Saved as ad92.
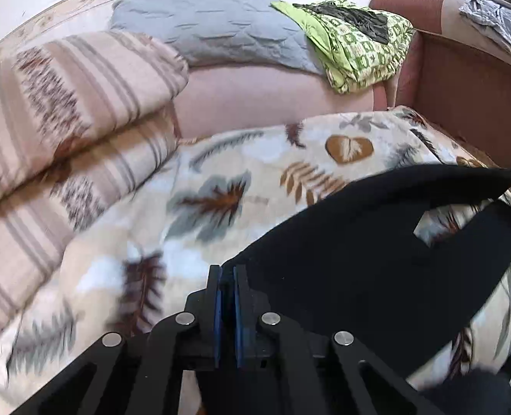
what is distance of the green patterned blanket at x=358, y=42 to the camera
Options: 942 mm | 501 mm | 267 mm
501 mm
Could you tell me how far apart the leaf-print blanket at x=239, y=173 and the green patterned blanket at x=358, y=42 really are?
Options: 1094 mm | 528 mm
528 mm
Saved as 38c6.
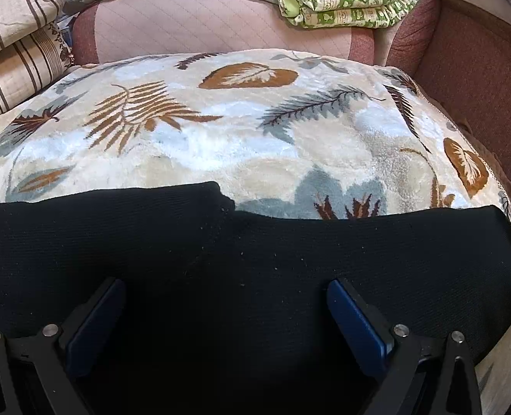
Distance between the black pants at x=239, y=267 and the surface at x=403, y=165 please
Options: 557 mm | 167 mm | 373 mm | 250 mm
167 mm
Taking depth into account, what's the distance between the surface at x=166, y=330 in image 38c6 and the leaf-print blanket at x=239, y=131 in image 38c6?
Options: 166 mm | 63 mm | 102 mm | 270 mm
166 mm
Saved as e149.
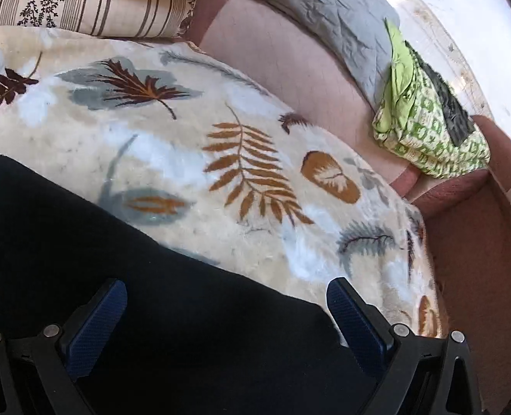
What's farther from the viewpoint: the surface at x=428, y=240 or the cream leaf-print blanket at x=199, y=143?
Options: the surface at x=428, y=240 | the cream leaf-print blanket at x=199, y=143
the surface at x=428, y=240
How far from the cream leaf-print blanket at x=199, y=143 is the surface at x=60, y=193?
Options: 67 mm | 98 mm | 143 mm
143 mm
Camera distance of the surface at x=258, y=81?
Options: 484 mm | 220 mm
484 mm
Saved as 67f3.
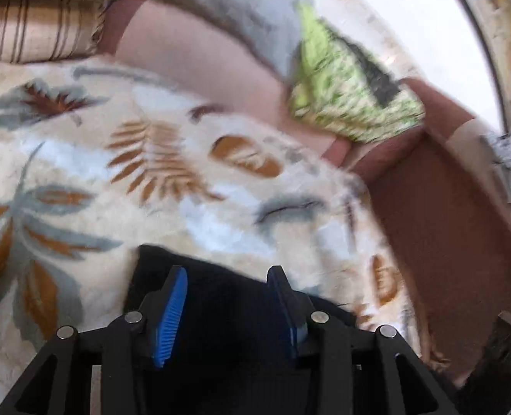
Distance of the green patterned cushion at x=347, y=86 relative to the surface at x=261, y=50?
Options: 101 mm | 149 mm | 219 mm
219 mm
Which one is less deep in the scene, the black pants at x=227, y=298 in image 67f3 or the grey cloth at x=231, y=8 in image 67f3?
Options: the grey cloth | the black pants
the black pants
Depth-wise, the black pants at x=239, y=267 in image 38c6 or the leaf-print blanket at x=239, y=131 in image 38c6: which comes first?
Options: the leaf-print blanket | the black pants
the black pants
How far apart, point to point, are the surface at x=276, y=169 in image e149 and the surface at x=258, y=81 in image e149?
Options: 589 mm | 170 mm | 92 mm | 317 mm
317 mm
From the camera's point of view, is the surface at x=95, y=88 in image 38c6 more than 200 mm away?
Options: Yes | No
Yes
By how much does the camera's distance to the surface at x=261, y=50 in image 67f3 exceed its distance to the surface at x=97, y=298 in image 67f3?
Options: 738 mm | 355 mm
355 mm
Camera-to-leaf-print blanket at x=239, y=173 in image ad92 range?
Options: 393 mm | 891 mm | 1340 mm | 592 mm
393 mm
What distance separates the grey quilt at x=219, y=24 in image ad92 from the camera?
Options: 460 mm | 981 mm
460 mm
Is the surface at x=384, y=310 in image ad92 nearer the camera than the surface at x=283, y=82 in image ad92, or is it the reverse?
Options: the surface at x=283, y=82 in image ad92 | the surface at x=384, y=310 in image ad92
the surface at x=384, y=310 in image ad92
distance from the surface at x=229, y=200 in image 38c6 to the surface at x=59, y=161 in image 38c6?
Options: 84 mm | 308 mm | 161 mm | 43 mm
161 mm
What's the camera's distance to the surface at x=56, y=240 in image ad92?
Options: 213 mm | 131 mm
213 mm
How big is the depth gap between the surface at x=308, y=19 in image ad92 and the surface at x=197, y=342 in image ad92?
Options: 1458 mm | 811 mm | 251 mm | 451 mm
451 mm
